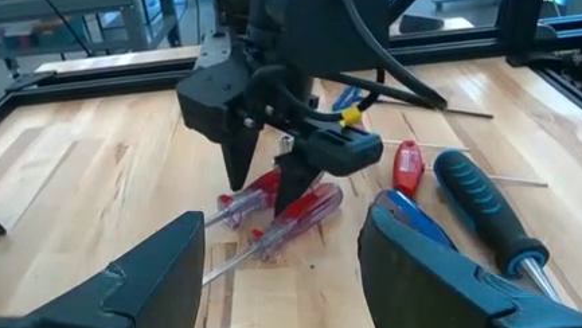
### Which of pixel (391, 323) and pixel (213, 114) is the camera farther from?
pixel (213, 114)

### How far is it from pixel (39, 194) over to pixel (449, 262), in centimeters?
45.9

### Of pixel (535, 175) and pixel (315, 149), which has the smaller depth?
pixel (315, 149)

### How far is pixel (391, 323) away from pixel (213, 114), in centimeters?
21.9

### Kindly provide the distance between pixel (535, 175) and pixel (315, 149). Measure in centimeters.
22.4

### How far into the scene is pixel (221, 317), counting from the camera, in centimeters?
30.1

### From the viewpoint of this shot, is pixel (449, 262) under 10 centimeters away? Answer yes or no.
yes

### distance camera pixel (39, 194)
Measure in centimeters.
43.4

